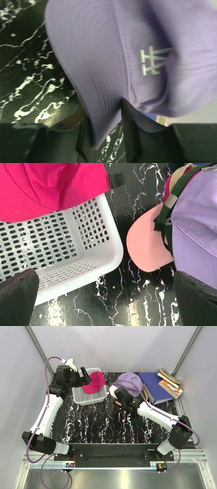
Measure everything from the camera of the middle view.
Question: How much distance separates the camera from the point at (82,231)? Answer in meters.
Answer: about 0.452 meters

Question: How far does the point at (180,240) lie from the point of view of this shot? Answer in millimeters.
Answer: about 362 millimeters

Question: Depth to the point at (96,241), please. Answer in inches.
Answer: about 16.8 inches

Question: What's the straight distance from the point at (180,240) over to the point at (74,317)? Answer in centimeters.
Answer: about 24.4 centimeters

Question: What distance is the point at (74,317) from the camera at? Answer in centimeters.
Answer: about 44.4 centimeters

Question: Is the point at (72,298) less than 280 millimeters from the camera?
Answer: no

